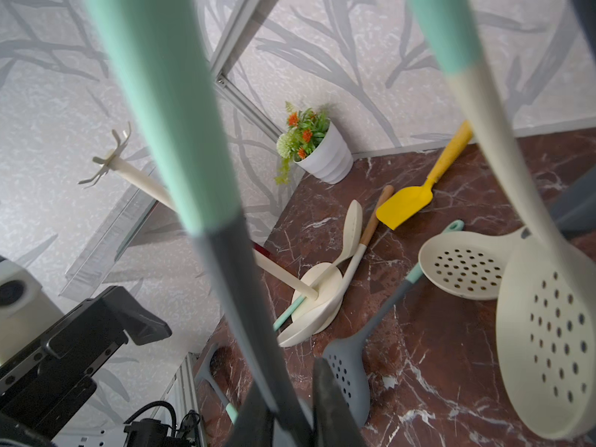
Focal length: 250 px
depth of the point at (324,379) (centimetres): 7.9
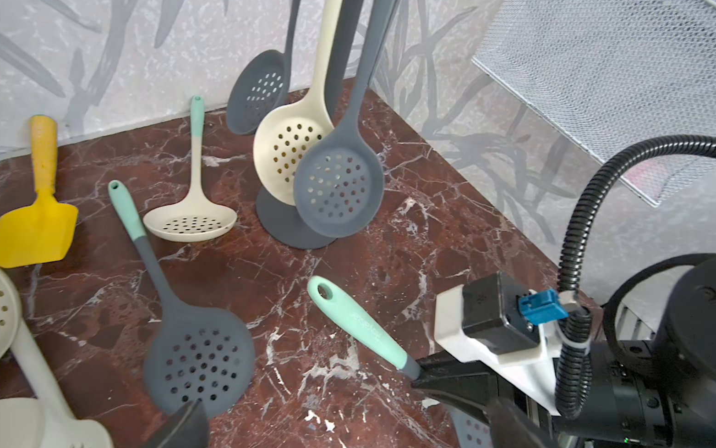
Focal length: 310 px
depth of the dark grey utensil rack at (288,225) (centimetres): 45.6
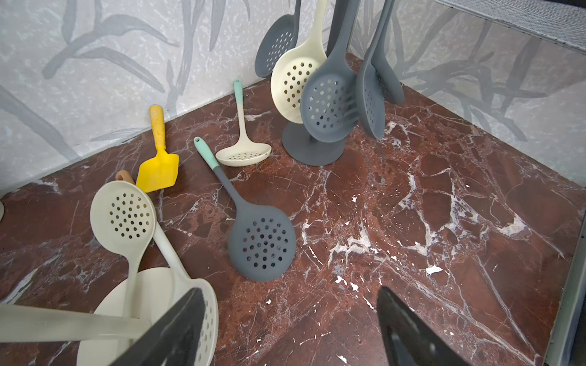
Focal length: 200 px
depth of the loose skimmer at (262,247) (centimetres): 29.3
